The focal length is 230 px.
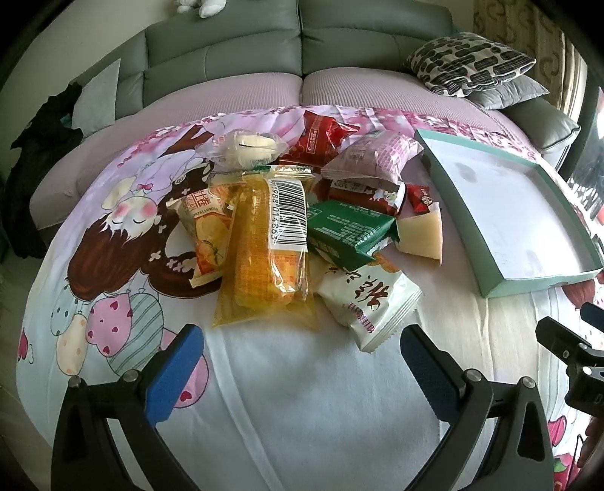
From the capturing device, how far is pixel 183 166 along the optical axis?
0.255m

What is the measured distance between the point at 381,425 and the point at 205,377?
112 millimetres

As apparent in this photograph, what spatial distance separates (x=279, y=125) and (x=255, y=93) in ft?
0.977

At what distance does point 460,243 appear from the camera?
17.2cm

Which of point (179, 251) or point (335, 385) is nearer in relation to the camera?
point (335, 385)

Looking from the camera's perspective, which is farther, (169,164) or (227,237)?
(169,164)

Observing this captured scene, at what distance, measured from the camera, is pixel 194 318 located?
150mm

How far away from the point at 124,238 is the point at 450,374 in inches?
11.33

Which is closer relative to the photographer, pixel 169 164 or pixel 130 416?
pixel 130 416

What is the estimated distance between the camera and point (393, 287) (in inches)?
5.30

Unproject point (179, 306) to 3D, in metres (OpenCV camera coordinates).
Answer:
(-0.092, 0.035, 0.155)

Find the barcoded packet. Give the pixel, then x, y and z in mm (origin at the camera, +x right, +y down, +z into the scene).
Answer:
(272, 249), at (-15, -5, 117)

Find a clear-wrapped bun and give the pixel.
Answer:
(245, 147)

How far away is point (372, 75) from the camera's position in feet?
1.707

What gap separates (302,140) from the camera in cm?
21.8

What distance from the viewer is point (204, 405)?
115mm

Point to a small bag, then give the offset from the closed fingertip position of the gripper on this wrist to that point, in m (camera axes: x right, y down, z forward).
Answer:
[206, 234], offset (-0.068, -0.053, 0.025)

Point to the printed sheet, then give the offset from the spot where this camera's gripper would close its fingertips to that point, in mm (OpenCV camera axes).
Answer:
(302, 397), offset (1, 45, -12)

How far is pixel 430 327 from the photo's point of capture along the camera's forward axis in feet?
0.443

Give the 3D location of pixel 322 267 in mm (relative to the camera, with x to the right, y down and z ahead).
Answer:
(14, 5, 155)

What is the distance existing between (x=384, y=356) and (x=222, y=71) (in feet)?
3.493

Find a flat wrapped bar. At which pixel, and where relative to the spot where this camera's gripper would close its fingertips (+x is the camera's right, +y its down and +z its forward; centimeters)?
[347, 230], offset (2.8, -5.2, 0.5)
